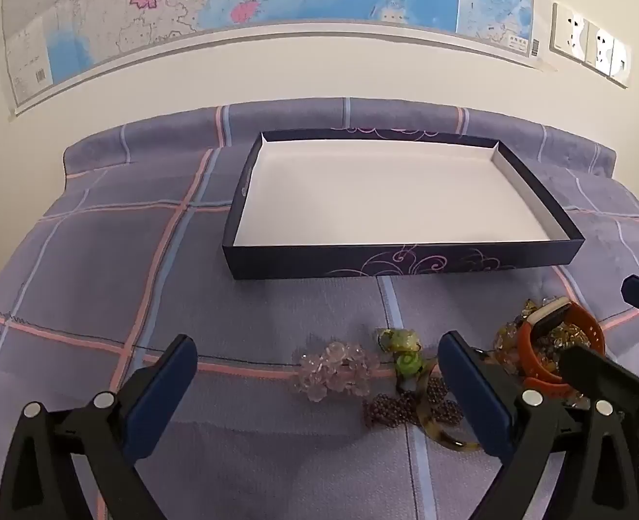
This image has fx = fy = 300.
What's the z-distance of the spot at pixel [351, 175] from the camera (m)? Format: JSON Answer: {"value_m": 0.292}
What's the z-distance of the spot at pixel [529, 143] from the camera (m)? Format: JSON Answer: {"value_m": 0.369}
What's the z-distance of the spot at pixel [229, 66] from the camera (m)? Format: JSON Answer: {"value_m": 0.326}
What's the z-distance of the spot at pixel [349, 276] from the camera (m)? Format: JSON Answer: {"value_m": 0.204}
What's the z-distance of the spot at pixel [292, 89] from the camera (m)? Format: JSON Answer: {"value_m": 0.355}
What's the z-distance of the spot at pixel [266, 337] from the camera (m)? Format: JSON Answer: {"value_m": 0.174}
